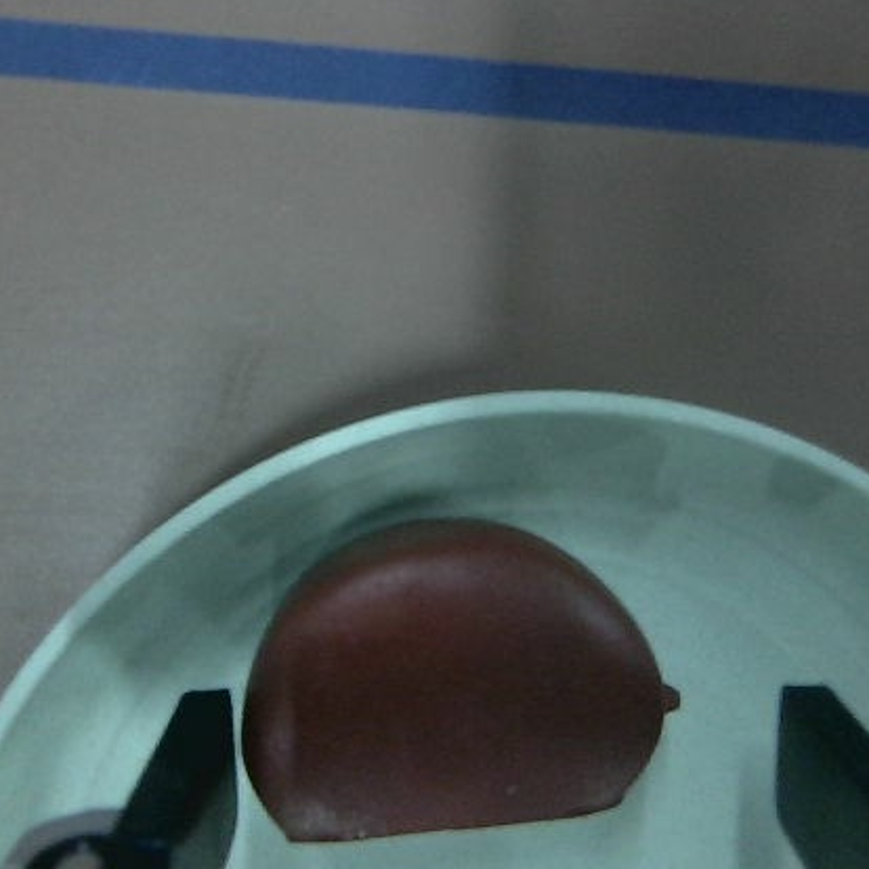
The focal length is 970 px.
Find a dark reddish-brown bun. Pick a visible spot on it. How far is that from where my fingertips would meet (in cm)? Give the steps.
Where the fingertips would meet: pixel (500, 717), depth ≈ 16.0 cm
Dark reddish-brown bun: pixel (454, 679), depth ≈ 13.8 cm
Ahead = object depth - fingertip depth = 13.8 - 16.0 = -2.2 cm
Right of the fingertips ≈ -0.8 cm
Down from the fingertips ≈ -1.4 cm
Distance = sqrt(ahead^2 + right^2 + down^2) = sqrt((-2.2)^2 + (-0.8)^2 + (-1.4)^2) = 2.7 cm
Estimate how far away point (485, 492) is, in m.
0.165
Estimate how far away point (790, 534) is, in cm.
16.6
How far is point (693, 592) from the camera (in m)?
0.173
